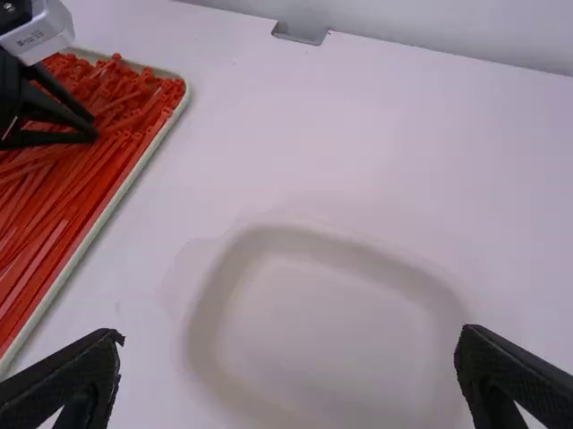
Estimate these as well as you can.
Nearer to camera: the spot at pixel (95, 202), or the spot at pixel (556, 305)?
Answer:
the spot at pixel (556, 305)
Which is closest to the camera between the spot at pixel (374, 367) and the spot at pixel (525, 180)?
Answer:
the spot at pixel (374, 367)
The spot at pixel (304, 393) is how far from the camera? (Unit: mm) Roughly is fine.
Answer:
247 mm
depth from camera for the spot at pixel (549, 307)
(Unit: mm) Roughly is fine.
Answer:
263 mm
